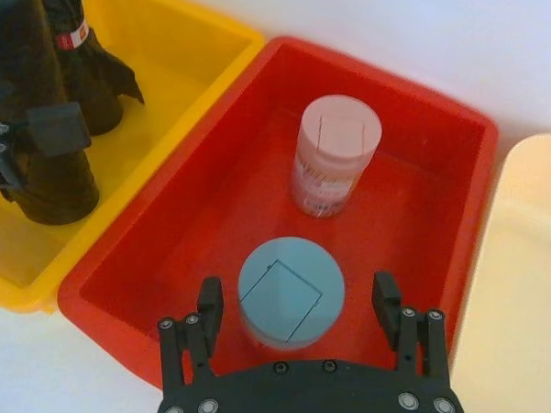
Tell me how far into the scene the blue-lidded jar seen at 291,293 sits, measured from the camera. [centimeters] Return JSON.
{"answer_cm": 16.5}
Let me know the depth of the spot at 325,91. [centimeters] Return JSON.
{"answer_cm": 29.4}
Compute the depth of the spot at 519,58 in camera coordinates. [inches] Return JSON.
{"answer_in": 9.0}
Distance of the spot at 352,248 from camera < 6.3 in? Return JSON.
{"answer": false}
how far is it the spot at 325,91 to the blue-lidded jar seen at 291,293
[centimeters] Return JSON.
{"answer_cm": 18.9}
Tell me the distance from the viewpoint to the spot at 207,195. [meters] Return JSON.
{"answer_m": 0.272}
